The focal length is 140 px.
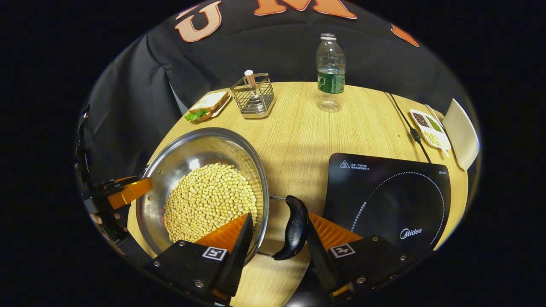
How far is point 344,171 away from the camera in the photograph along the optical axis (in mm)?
165

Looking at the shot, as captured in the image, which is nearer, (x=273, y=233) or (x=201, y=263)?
(x=201, y=263)

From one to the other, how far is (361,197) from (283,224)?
113 mm

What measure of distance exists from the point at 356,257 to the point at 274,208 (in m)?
0.155

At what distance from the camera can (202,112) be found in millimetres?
381

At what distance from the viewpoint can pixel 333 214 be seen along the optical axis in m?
0.142

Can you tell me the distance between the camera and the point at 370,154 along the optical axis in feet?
0.712

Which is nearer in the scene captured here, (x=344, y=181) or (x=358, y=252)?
(x=358, y=252)

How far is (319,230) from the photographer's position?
0.099 metres

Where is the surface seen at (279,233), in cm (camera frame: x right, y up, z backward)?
(1.2, -10.5, -17.6)

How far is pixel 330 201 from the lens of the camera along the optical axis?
150 mm

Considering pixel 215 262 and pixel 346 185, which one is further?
pixel 346 185

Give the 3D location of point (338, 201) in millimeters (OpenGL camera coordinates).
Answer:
(79, -46, -147)

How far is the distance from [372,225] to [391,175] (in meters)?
0.084

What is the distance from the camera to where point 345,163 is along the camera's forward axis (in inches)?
6.73

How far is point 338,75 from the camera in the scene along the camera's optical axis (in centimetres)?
21.0

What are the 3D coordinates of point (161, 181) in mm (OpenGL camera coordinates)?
(-226, -35, -221)

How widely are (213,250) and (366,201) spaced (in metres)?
0.167

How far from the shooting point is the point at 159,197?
8.43 inches

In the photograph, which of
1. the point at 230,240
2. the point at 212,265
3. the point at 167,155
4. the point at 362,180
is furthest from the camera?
the point at 167,155

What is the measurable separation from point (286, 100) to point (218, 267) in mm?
425

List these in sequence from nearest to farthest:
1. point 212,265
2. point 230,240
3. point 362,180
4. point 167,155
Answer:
1. point 212,265
2. point 230,240
3. point 362,180
4. point 167,155

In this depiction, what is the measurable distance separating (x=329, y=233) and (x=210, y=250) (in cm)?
8.8
